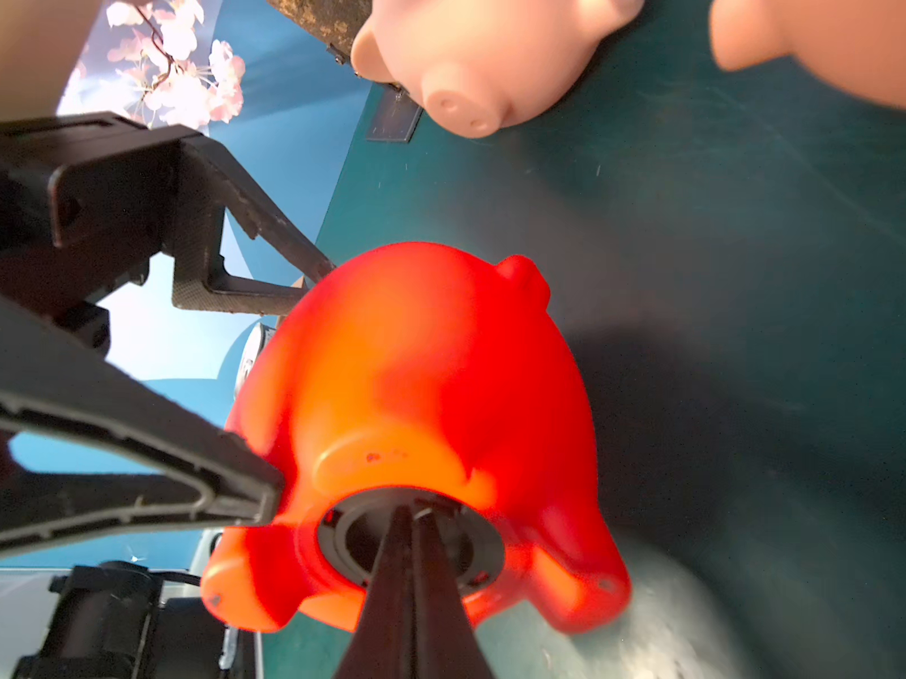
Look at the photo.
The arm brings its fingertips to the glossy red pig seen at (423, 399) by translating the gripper 0.4 centimeters right, 4.2 centimeters up and 0.4 centimeters back.
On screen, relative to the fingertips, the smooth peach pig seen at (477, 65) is higher.
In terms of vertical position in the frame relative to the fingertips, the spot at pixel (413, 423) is further up.
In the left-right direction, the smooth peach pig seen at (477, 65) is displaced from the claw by 3.1 centimeters right.
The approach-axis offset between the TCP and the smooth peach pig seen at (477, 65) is 12.7 centimeters.
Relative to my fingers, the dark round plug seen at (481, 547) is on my right.
